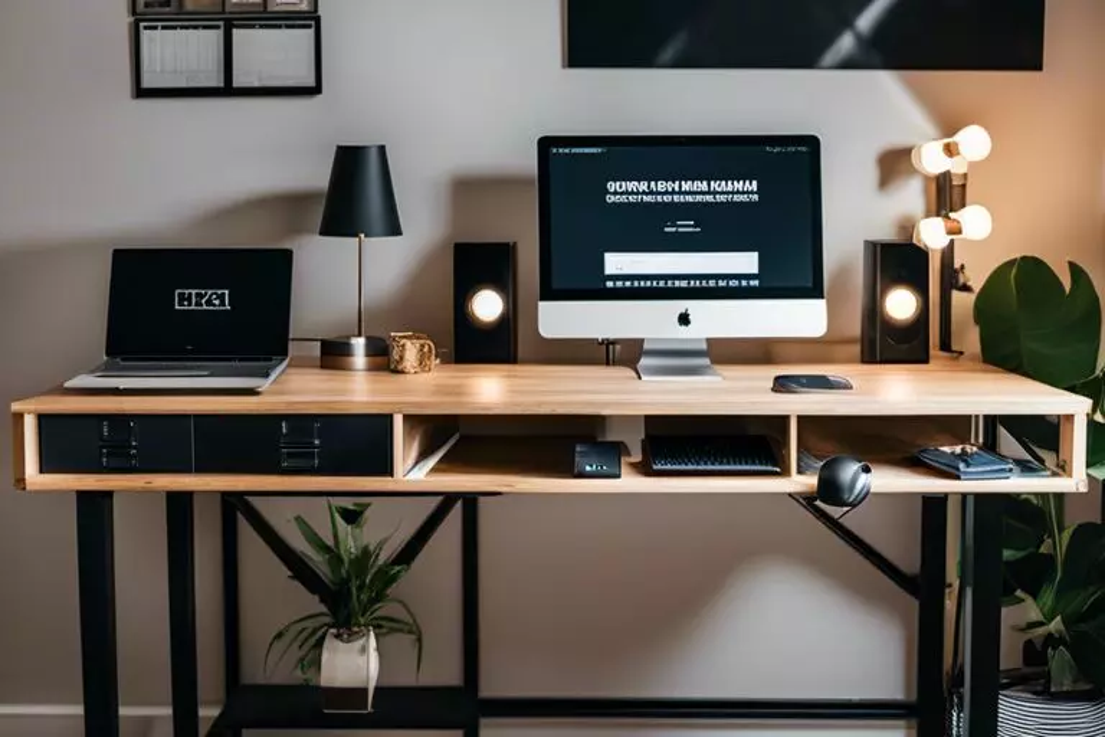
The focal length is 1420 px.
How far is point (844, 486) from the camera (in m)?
2.373
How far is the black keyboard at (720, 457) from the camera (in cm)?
248.8
